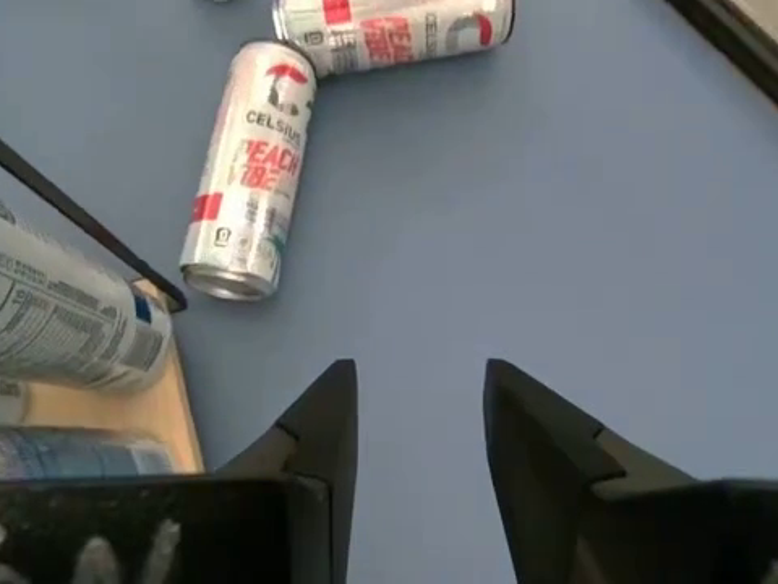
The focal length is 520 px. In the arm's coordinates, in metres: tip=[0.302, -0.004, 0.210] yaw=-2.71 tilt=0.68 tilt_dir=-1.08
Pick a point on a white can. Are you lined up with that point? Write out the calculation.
White can: at (360, 34)
Spot straight below the gripper: (411, 433)
Error right in the picture ≈ -0.029 m
Error up in the picture ≈ 0.245 m
Picture right, in the arm's axes = (cos(yaw), sin(yaw)) = (cos(-2.71), sin(-2.71)) = (-0.908, -0.418)
Picture up, in the arm's axes = (-sin(yaw), cos(yaw)) = (0.418, -0.908)
Move = error right · picture right + error up · picture up = -0.029 · (-0.908, -0.418) + 0.245 · (0.418, -0.908) = (0.129, -0.210) m
New position = tip + move = (0.302, -0.004) + (0.129, -0.210) = (0.431, -0.214) m
Distance to move = √(0.129² + (-0.210)²) = 0.246 m
Lined up (within 0.02 m)? 0.246 ≥ 0.02, so no
